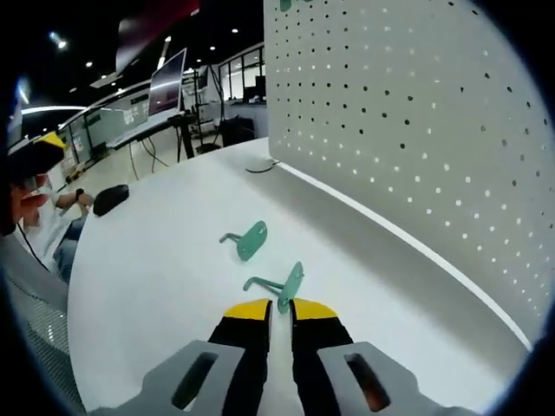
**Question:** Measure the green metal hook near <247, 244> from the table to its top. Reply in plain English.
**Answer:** It stands 23 mm high.

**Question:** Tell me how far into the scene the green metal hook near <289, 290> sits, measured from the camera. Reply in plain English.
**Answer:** Estimated at 131 mm.

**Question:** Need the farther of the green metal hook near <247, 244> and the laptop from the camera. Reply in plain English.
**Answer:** The laptop is the more distant one.

